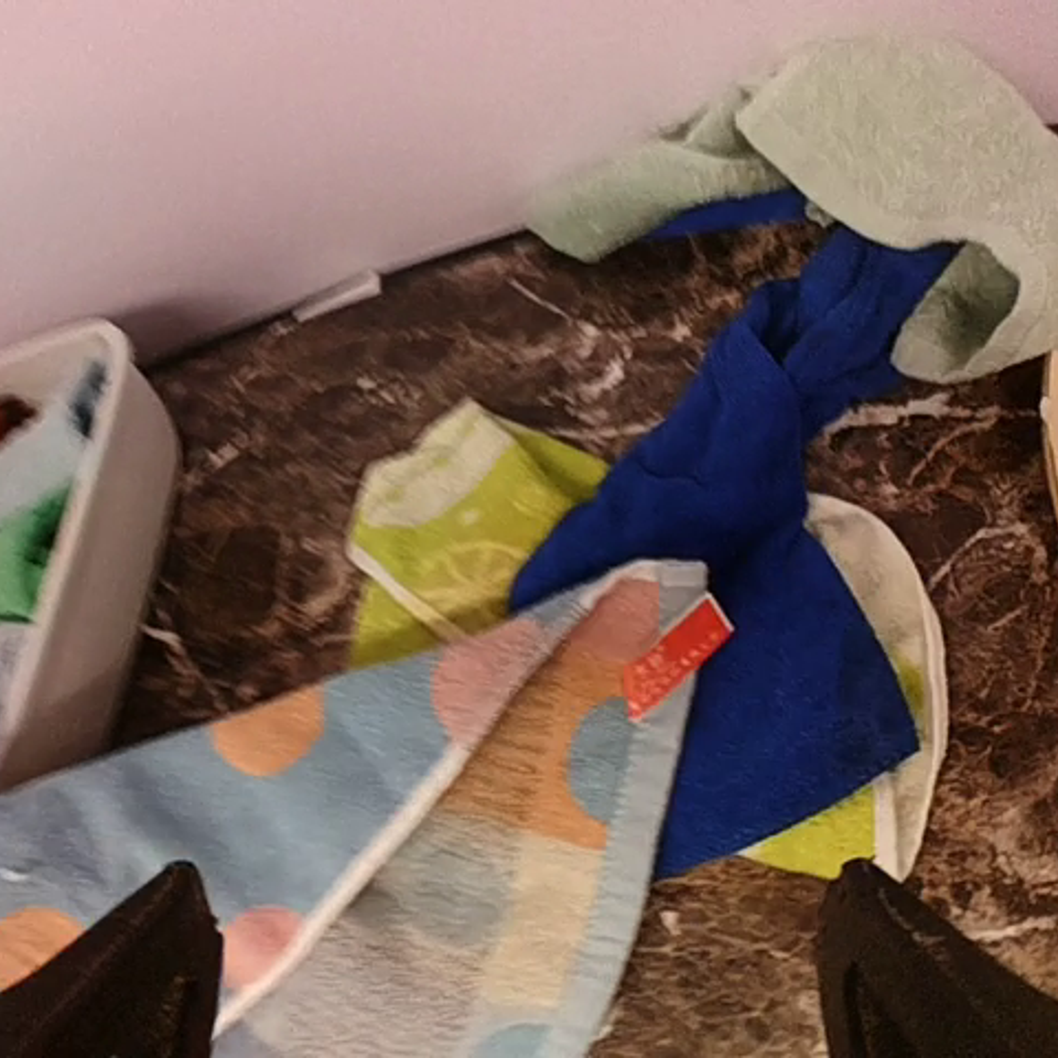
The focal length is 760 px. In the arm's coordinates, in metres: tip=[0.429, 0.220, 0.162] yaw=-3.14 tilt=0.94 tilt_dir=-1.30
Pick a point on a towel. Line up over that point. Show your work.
Towel: at (900, 133)
Where the gripper would land: (684, 882)
Offset right in the image ≈ 0.124 m
Offset up in the image ≈ 0.246 m
Image right, in the arm's axes = (cos(yaw), sin(yaw)) = (cos(-3.14), sin(-3.14)) = (-1.000, -0.002)
Image up, in the arm's axes = (-sin(yaw), cos(yaw)) = (0.002, -1.000)
Move = offset right × image right + offset up × image up = 0.124 × (-1.000, -0.002) + 0.246 × (0.002, -1.000) = (-0.124, -0.246) m
Goal = tip + move = (0.429, 0.220) + (-0.124, -0.246) = (0.305, -0.026) m
Length of the move = √((-0.124)² + (-0.246)²) = 0.275 m
Lined up before moving (within 0.02 m)? 0.275 ≥ 0.02, so no
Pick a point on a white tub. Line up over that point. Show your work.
White tub: at (67, 684)
Where the gripper would land: (684, 882)
Offset right in the image ≈ -0.263 m
Offset up in the image ≈ 0.072 m
Image right, in the arm's axes = (cos(yaw), sin(yaw)) = (cos(-3.14), sin(-3.14)) = (-1.000, -0.002)
Image up, in the arm's axes = (-sin(yaw), cos(yaw)) = (0.002, -1.000)
Move = offset right × image right + offset up × image up = -0.263 × (-1.000, -0.002) + 0.072 × (0.002, -1.000) = (0.263, -0.071) m
Goal = tip + move = (0.429, 0.220) + (0.263, -0.071) = (0.692, 0.149) m
Length of the move = √(0.263² + (-0.071)²) = 0.272 m
Lined up before moving (within 0.02 m)? 0.272 ≥ 0.02, so no
